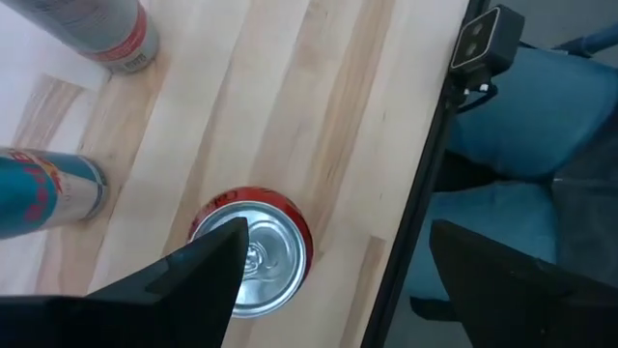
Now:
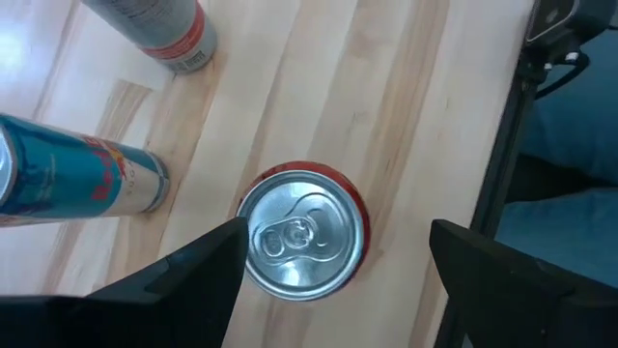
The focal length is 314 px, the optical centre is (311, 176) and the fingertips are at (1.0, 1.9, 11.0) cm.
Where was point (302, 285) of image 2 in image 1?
[251, 303]
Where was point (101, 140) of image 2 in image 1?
[30, 152]
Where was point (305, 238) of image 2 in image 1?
[255, 262]
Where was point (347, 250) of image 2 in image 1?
[292, 269]
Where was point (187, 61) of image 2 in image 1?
[127, 63]
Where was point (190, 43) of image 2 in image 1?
[131, 46]
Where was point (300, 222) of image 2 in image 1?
[250, 248]
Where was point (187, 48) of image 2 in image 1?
[127, 52]
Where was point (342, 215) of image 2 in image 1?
[287, 238]
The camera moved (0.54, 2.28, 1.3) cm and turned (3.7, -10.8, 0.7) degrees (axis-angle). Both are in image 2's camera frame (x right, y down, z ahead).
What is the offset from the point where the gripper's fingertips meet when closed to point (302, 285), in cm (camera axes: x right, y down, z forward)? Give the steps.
Match in image 1: (251, 303)
Lens distortion: small
Without the rotation = (251, 303) rotated by (-3.7, 10.8, -0.7) degrees = (312, 325)
Parallax in y = 325 − 285 = 40 px
Pixels from centre = 325 − 176 = 149 px
Depth = (focal length × move down − pixels from centre × move ahead) ÷ parallax = (314 × 2.28 − 149 × 1.3) ÷ 40 = (715.92 − 193.7) ÷ 40 = 522.22 ÷ 40 = 13.1 cm
Right of the camera = (x − centre x) × depth ÷ focal length = (302 − 311) × 13.1 ÷ 314 = -0.4 cm
Down from the camera = (y − centre y) × depth ÷ focal length = (285 − 176) × 13.1 ÷ 314 = 4.5 cm
Offset = (right, down, depth) − fingertips = (-0.4, 4.5, 13.1) − (1.0, 1.9, 11.0) = (-1.4, 2.6, 2.1) cm
Between the fingers? no
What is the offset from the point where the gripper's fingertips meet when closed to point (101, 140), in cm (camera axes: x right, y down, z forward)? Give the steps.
Match in image 1: (30, 152)
Lens distortion: small
Without the rotation = (30, 152) rotated by (-3.7, 10.8, -0.7) degrees = (123, 177)
Parallax in y = 177 − 140 = 37 px
Pixels from centre = 177 − 176 = 1 px
Depth = (focal length × move down − pixels from centre × move ahead) ÷ parallax = (314 × 2.28 − 1 × 1.3) ÷ 37 = (715.92 − 1.3) ÷ 37 = 714.62 ÷ 37 = 19.3 cm
Right of the camera ≈ -13.1 cm
Down from the camera ≈ -2.3 cm
Offset = (right, down, depth) − fingertips = (-13.1, -2.3, 19.3) − (1.0, 1.9, 11.0) = (-14.1, -4.2, 8.3) cm
Between the fingers? no
